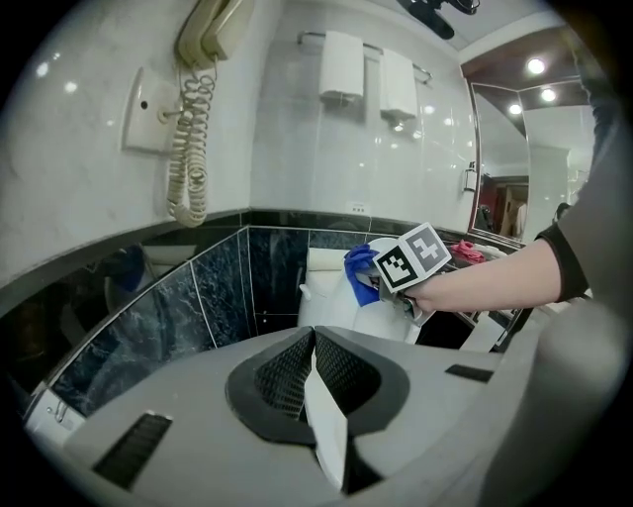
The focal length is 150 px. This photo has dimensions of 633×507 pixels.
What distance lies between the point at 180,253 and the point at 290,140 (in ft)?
1.57

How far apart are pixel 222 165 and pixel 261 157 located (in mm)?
224

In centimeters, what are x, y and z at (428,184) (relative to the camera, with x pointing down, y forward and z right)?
(-30.6, 54.7, 51.5)

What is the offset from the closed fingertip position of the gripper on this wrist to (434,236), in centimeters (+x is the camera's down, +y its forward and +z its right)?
(-7.7, 7.1, 16.4)

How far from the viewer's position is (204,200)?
0.412 ft

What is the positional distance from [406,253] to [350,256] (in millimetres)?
159

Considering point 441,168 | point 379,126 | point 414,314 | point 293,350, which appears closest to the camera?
point 293,350

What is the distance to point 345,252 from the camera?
0.56 metres

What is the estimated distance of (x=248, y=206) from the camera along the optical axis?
0.49m

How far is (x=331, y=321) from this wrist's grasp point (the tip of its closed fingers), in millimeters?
303

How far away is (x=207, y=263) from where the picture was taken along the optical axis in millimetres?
248

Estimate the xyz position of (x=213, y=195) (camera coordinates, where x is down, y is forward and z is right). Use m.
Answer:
(-0.112, 0.252, -0.200)

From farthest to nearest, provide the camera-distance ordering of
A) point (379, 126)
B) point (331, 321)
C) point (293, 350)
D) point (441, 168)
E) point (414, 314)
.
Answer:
point (441, 168) → point (379, 126) → point (331, 321) → point (414, 314) → point (293, 350)

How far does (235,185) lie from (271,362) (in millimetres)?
425

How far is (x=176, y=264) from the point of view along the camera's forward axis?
16.1 centimetres

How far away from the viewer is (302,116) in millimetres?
411

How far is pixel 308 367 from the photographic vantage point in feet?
0.30

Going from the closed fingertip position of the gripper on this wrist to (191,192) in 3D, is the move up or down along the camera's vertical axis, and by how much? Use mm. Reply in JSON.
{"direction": "up", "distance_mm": 110}

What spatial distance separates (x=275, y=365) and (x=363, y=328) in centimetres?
43.2

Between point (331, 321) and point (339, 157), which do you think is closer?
point (331, 321)

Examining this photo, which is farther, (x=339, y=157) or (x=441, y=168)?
(x=441, y=168)

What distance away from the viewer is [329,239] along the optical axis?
1.870 feet

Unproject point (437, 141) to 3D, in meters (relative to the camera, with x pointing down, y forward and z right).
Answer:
(-0.518, 0.481, 0.572)

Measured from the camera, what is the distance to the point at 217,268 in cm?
29.0

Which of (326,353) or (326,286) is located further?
(326,286)

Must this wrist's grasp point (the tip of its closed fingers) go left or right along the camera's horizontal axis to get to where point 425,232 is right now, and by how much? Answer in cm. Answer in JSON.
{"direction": "right", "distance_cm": 14.9}

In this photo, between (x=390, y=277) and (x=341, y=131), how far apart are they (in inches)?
20.65
